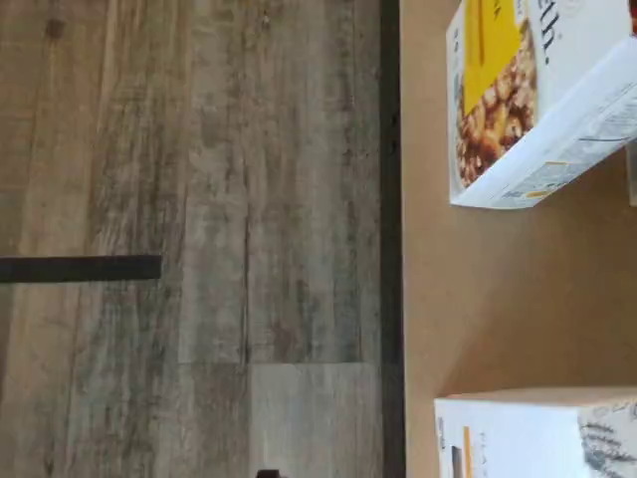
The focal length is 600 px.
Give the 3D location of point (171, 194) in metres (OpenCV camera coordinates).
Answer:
(-0.119, -0.043, 0.462)

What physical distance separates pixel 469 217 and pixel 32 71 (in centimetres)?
35.5

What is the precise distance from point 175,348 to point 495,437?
0.25 metres

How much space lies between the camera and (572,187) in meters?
0.42

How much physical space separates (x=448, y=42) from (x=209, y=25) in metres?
0.20

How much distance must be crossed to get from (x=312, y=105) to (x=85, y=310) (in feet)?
0.78

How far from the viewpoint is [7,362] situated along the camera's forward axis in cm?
42.2

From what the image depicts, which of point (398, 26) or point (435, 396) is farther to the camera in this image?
point (398, 26)

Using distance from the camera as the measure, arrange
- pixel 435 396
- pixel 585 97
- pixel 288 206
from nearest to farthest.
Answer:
pixel 585 97, pixel 435 396, pixel 288 206

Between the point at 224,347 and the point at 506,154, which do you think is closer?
the point at 506,154

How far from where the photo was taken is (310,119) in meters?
0.49

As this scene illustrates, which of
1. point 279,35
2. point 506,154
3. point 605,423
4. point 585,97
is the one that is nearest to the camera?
point 605,423

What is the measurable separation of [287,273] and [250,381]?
0.278ft

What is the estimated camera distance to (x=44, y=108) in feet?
1.54

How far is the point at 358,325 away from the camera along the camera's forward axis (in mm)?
455

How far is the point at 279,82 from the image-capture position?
49.4cm

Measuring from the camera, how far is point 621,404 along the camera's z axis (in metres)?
0.20

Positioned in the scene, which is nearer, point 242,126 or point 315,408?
point 315,408

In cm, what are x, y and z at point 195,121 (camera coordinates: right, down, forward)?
(-10.4, -10.2, 47.8)

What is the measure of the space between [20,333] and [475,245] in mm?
323

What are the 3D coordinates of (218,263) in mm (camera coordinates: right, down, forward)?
(-82, 10, 454)

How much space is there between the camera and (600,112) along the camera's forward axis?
0.858ft

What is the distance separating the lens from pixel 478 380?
38.1 cm
